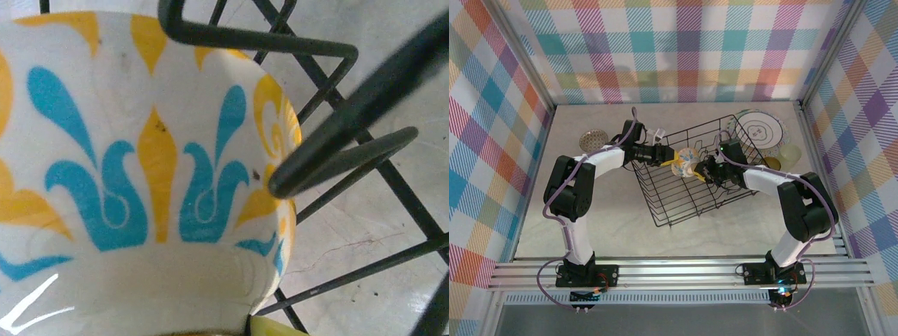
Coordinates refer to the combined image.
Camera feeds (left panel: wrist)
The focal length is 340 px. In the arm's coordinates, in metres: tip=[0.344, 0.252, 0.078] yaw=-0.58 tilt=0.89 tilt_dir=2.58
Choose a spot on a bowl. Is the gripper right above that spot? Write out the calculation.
Bowl: pixel (106, 172)
Where the gripper would land: (366, 243)
Offset right in the picture ≈ -0.011 m
Offset up in the picture ≈ 0.050 m
Picture right, in the arm's axes = (cos(yaw), sin(yaw)) = (cos(-0.58), sin(-0.58)) = (0.836, -0.548)
Picture up, in the arm's axes = (-sin(yaw), cos(yaw)) = (0.548, 0.836)
Move = offset right × picture right + offset up × picture up = -0.011 × (0.836, -0.548) + 0.050 × (0.548, 0.836) = (0.018, 0.048) m
Goal = tip + move = (0.344, 0.252) + (0.018, 0.048) = (0.362, 0.300) m
Length of the move = √(0.018² + 0.048²) = 0.051 m
Lined up (within 0.02 m)? 0.051 ≥ 0.02, so no
